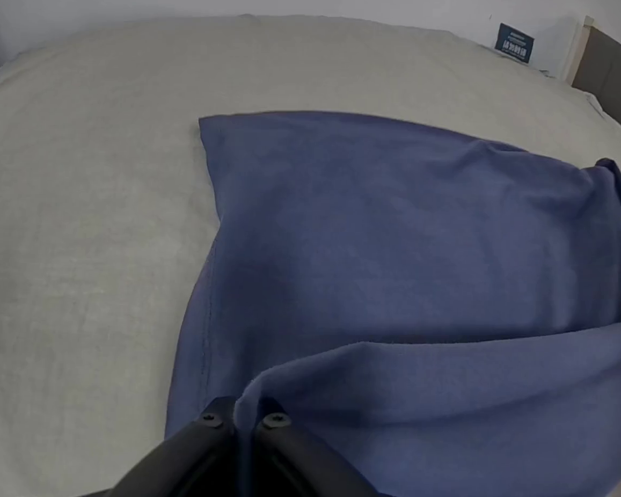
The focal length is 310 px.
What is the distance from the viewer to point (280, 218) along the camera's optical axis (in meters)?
0.177

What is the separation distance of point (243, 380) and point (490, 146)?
1.012ft

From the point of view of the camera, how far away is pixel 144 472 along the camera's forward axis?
0.052 metres

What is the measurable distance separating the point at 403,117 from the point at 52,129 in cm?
37.8

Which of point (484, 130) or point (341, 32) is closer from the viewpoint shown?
point (484, 130)

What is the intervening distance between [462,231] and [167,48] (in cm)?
50.5

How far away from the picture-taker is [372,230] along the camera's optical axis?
7.23 inches

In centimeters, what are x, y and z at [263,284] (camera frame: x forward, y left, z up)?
(15.1, 2.3, -1.8)

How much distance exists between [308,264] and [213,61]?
34.6 centimetres

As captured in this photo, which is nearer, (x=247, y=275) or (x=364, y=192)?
(x=247, y=275)

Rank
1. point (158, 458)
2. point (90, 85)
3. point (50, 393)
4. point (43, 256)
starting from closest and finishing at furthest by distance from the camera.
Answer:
point (158, 458)
point (50, 393)
point (43, 256)
point (90, 85)

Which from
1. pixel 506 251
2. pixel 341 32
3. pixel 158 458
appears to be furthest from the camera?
pixel 341 32

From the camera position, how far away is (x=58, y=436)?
90 millimetres

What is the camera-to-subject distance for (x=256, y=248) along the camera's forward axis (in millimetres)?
162

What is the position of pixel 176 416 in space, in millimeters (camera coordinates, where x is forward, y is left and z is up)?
(110, 56, -74)

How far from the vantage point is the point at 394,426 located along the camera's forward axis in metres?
0.124

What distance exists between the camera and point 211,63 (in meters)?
0.346

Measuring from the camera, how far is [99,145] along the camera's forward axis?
21.9 centimetres

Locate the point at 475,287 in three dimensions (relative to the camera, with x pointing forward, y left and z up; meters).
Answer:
(0.173, -0.103, -0.022)

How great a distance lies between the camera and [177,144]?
22.4cm

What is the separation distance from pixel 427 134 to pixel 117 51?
54.4 centimetres

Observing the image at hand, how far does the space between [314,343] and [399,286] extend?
0.193ft

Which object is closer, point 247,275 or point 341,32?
point 247,275
